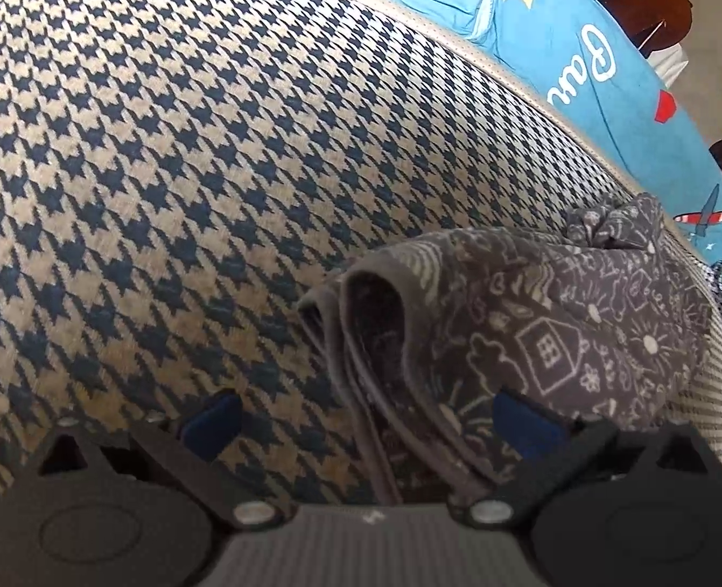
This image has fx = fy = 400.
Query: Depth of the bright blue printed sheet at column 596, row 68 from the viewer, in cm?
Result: 45.0
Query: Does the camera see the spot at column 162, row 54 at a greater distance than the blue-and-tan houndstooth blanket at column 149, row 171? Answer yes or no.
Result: Yes
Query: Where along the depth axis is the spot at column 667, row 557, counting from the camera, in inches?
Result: 1.5
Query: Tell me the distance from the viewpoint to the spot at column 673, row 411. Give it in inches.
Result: 14.2
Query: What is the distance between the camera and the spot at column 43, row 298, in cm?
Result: 13.2
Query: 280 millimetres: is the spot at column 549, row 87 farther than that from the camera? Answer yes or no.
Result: Yes
